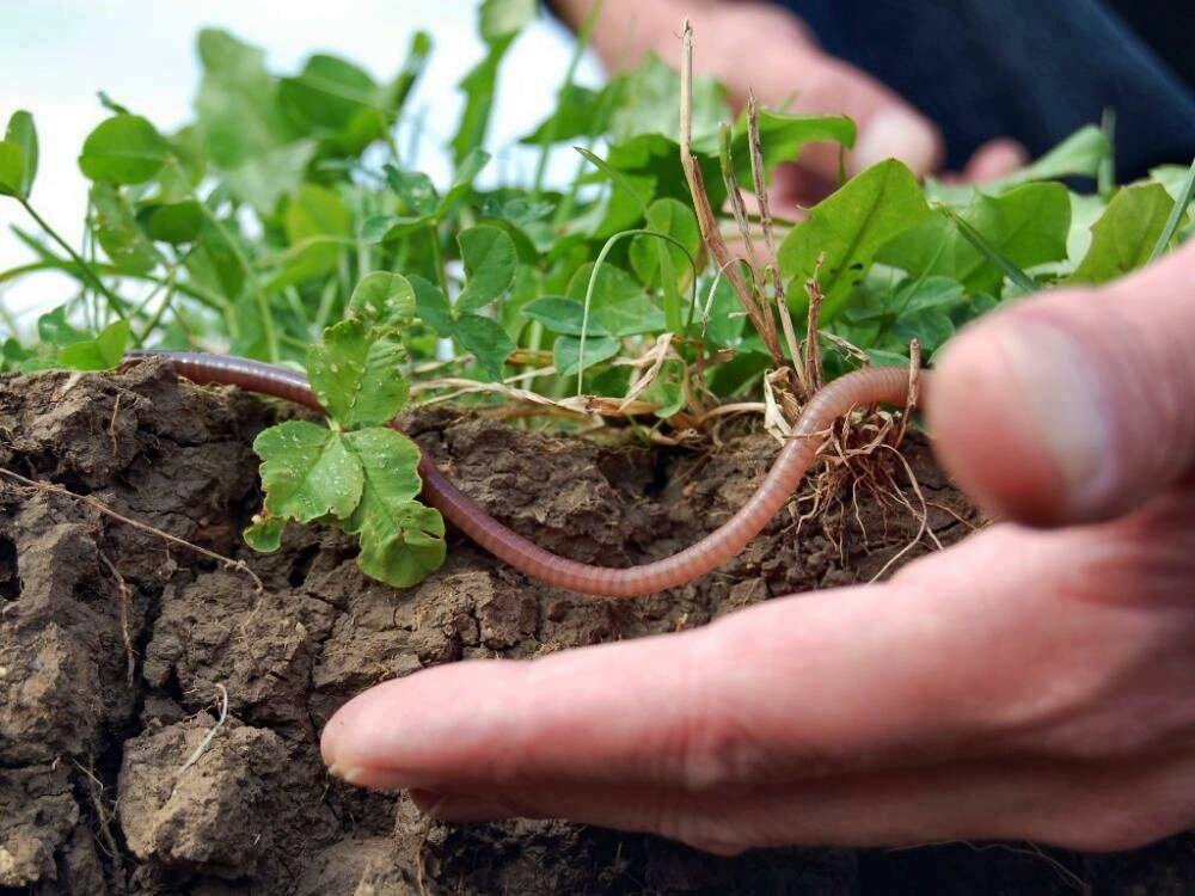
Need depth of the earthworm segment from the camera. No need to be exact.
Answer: 22 cm
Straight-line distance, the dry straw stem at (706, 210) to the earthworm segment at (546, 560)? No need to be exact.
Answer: 5 cm
